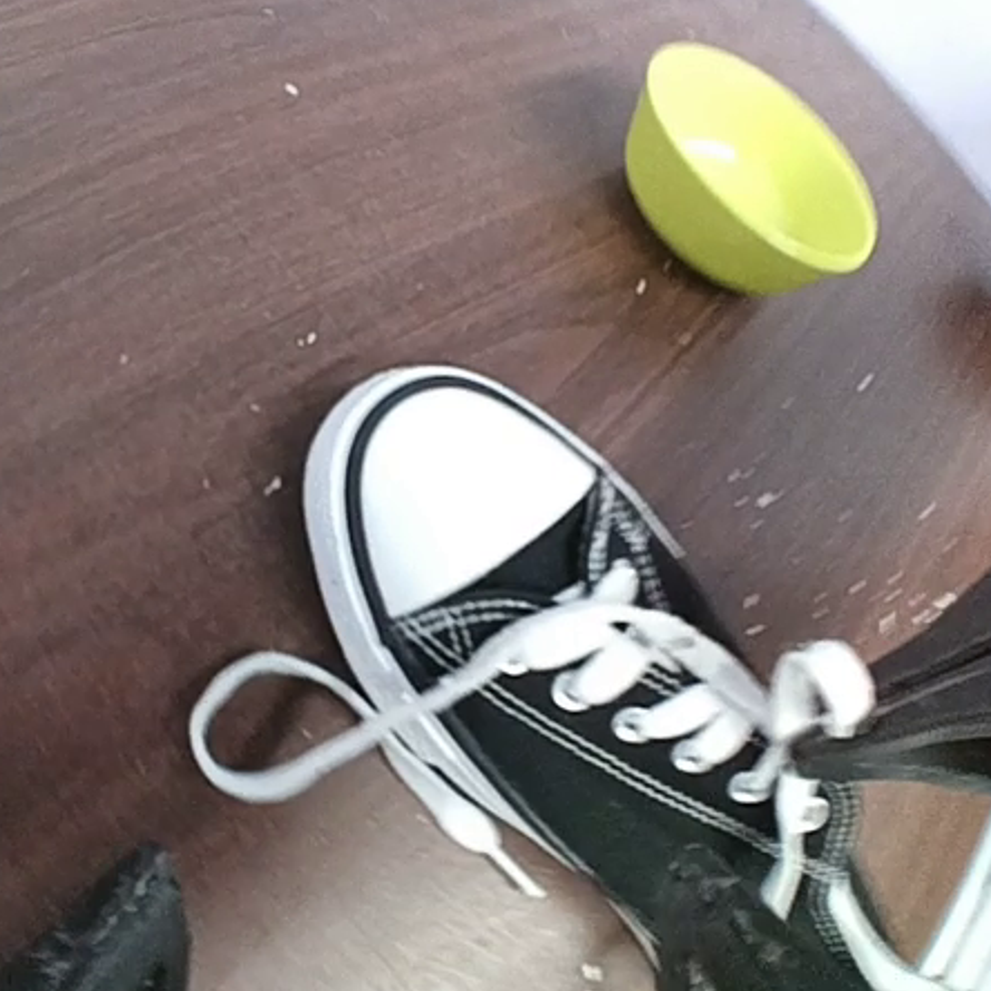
Assuming grippers parked at each side edge of the image and the closer one picks things up, will the left gripper pick up the bowl at [748, 188]?
=> No.
Gust hitting the bowl at [748, 188] on its outward-facing side: would it move left or right in the photo?
=> Left.
